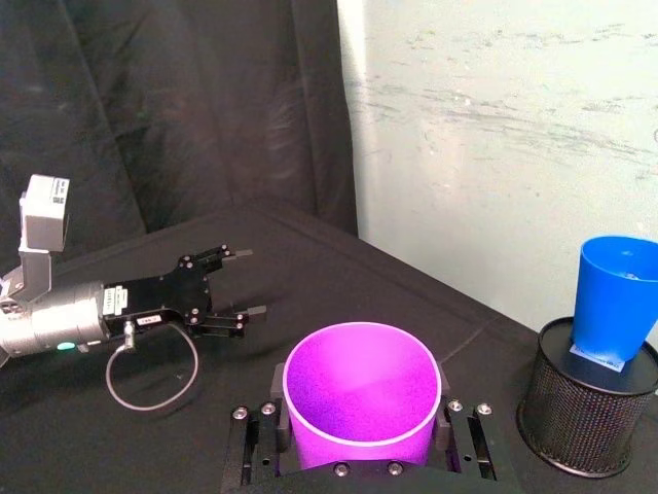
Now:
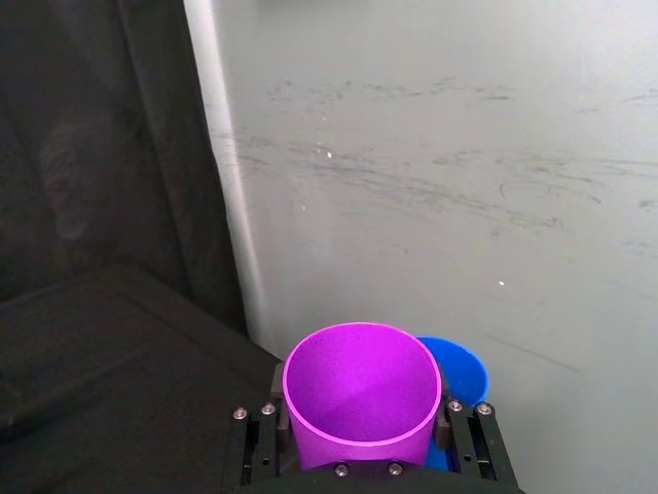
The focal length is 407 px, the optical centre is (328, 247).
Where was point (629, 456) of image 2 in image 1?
out of view
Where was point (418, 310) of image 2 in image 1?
[543, 249]
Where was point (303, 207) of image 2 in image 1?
[432, 151]
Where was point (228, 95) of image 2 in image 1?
[364, 44]
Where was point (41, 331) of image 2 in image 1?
[225, 244]
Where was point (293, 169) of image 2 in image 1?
[426, 115]
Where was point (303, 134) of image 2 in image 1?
[442, 81]
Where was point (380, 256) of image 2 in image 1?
[509, 199]
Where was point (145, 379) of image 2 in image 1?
[322, 282]
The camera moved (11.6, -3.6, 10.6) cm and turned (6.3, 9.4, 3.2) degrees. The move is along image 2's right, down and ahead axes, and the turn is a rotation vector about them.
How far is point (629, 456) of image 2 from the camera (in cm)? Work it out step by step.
In image 1: out of view, so can't triangulate
Estimated depth ≈ 49.7 cm
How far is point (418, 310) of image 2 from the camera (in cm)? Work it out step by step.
In image 1: (543, 249)
Lens distortion: small
Corrected for the turn = (543, 249) rotated by (-6.3, -9.4, -3.2) degrees = (466, 283)
Shift in x = 466 - 418 = 48 px
Pixels from centre = 466 - 328 = 138 px
Depth = (focal length * move right - pixels from centre * move ahead) / shift = (407 * 11.6 - 138 * 10.6) / 48 = (4721.2 - 1462.8) / 48 = 3258.4 / 48 = 67.9 cm
